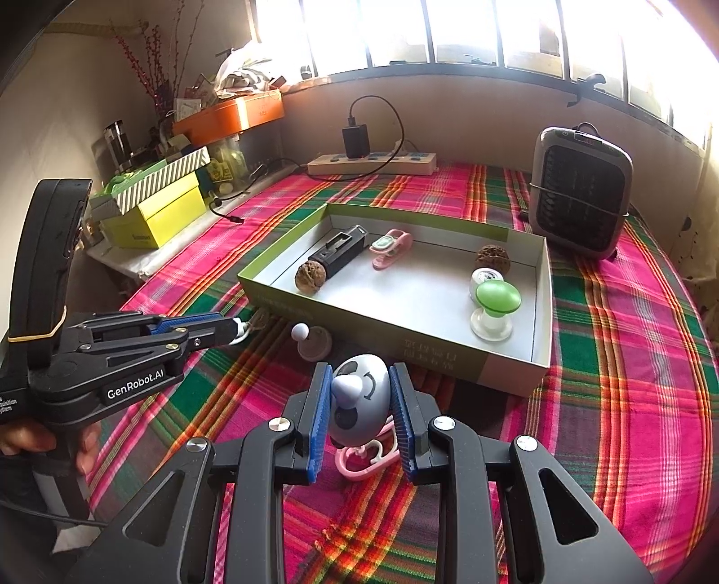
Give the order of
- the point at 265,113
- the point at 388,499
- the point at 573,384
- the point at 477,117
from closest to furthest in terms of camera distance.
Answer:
1. the point at 388,499
2. the point at 573,384
3. the point at 477,117
4. the point at 265,113

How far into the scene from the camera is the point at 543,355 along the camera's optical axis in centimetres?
13.4

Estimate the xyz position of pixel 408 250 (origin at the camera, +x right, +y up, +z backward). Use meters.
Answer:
(0.051, 0.051, -0.271)

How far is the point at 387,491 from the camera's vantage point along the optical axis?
0.122 metres

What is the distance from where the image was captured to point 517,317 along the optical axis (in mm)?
191

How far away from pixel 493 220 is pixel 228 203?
0.497m

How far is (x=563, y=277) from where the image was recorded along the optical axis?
0.215m

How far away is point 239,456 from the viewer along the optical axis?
0.066 metres

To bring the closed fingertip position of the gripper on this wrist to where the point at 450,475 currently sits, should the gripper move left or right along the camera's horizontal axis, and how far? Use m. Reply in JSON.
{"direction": "right", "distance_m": 0.022}

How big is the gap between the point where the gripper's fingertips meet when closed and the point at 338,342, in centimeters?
7.3

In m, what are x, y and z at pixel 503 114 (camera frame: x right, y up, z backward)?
(0.283, 0.361, -0.388)

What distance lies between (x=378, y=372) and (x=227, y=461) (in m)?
0.072

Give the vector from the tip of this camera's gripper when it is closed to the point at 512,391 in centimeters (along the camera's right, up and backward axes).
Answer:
(9.0, -1.7, -1.0)

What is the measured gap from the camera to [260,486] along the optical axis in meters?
0.053

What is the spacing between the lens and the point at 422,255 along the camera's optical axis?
0.862 ft

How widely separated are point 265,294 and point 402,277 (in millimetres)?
119

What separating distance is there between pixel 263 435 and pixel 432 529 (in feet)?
0.345

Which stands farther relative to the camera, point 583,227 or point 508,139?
point 508,139

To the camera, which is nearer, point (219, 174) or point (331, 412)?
point (331, 412)

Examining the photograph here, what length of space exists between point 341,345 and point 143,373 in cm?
13.5

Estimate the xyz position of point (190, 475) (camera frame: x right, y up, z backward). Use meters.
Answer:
(-0.043, -0.045, -0.051)

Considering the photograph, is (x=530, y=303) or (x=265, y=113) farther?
(x=265, y=113)

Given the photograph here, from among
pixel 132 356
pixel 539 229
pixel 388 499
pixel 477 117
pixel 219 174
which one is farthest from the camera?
pixel 219 174

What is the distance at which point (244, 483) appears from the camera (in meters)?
0.053

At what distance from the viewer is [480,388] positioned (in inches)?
6.20

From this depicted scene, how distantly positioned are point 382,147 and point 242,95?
33.0 cm

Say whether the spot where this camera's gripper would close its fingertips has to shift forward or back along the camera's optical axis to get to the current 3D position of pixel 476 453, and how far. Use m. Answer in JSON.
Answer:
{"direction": "back", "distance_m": 0.067}
